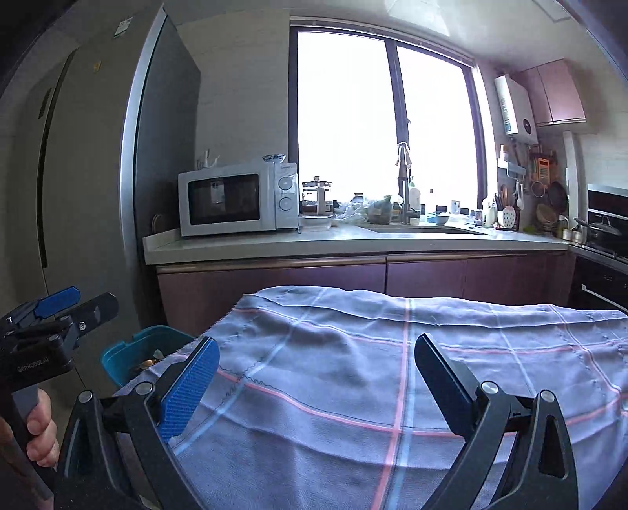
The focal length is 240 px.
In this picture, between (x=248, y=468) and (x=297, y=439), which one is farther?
(x=297, y=439)

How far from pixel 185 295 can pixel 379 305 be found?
0.57 metres

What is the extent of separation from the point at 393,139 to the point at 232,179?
1.04 metres

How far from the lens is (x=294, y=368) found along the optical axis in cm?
26.9

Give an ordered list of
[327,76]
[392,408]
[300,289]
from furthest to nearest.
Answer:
[327,76] → [300,289] → [392,408]

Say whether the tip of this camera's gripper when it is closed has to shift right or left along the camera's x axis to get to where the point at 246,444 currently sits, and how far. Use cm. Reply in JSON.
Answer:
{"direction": "left", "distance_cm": 6.0}

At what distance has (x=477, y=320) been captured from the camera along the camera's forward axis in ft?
1.11

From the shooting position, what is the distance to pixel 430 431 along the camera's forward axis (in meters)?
0.17

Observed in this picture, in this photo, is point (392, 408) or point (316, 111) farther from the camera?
point (316, 111)

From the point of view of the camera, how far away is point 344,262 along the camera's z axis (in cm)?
69.8

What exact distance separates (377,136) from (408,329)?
1.31 metres

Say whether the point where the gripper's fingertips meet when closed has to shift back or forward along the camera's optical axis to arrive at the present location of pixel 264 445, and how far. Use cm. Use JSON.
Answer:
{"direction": "forward", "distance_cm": 3.3}

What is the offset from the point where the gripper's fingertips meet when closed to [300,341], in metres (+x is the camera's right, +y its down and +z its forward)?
(-0.022, 0.061, 0.191)

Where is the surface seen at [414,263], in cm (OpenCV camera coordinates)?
(31.6, -2.2, 72.7)

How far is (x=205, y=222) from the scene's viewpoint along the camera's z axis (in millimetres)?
815

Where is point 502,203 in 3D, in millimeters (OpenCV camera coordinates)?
(1316, -472, 1275)

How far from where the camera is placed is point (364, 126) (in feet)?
4.08

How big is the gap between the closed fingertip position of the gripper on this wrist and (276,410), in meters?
0.13

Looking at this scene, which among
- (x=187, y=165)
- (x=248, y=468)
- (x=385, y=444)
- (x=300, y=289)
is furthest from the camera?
(x=187, y=165)

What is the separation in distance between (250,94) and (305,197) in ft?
2.21

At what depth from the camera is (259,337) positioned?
1.087 feet

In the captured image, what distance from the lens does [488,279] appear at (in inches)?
31.24

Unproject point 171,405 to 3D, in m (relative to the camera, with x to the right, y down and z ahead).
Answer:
(-0.050, 0.047, 0.064)

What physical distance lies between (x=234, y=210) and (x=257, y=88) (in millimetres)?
790

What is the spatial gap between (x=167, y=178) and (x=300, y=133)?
0.79 metres

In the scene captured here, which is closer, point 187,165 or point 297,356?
point 297,356

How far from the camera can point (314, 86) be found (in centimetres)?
114.3
